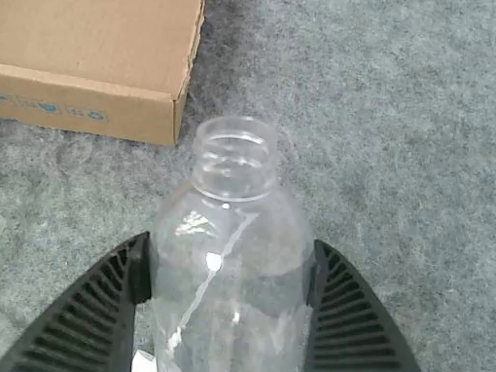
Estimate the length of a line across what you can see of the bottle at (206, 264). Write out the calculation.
Physical size ~ 4.6 cm
Edges: (151, 264), (310, 264)
Apparent size = 310 - 151 = 159 px
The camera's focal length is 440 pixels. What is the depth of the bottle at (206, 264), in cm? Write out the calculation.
Depth = focal length * physical size / apparent size = 440 * 4.6 / 159 = 12.7 cm
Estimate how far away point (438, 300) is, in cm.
22.3
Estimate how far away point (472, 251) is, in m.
0.23
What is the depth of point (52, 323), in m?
0.09
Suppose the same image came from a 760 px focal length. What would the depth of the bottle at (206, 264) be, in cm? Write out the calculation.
Depth = focal length * physical size / apparent size = 760 * 4.6 / 159 = 22.0 cm
